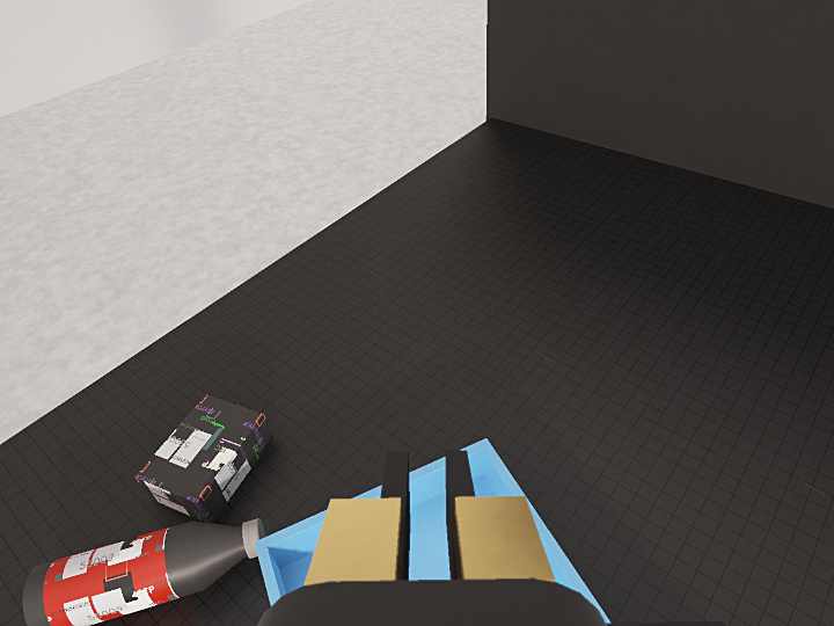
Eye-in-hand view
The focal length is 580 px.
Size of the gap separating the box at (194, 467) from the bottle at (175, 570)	1.4 cm
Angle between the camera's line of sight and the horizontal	43°
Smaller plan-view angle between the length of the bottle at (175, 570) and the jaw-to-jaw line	16°
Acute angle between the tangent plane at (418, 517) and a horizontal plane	0°
